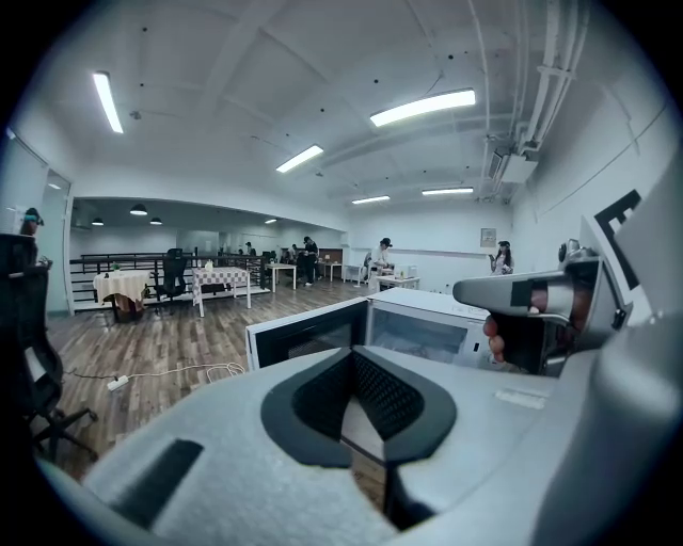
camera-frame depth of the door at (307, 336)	33 centimeters
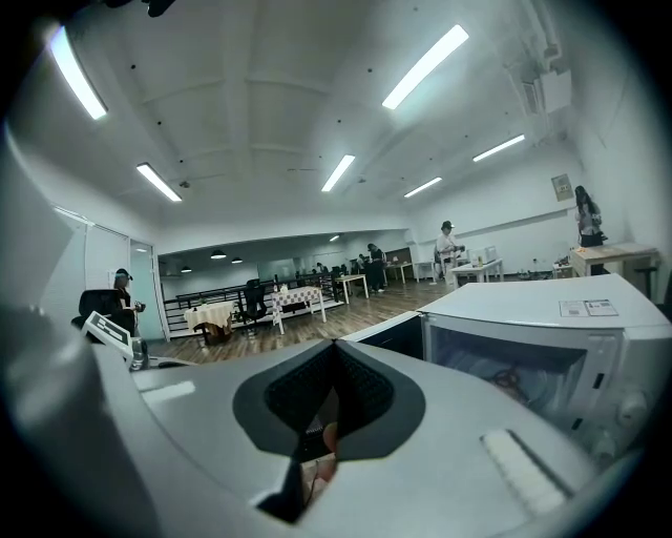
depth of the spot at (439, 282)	489 centimeters
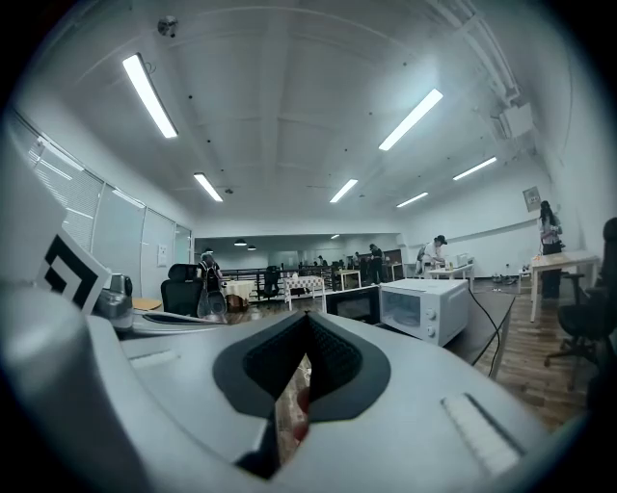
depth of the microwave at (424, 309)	49 centimeters
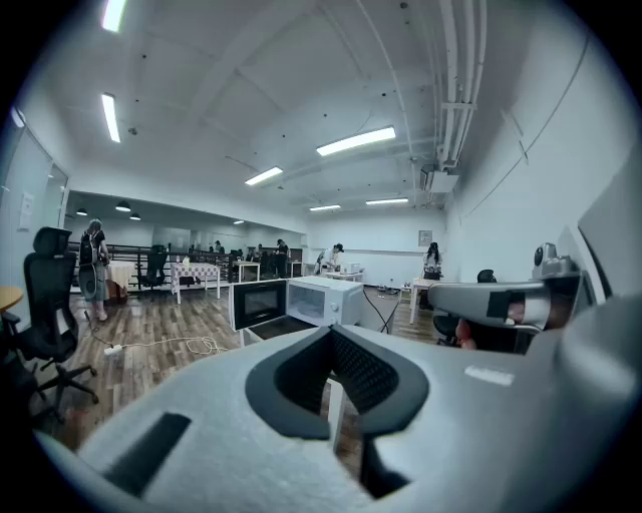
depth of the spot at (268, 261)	540 centimeters
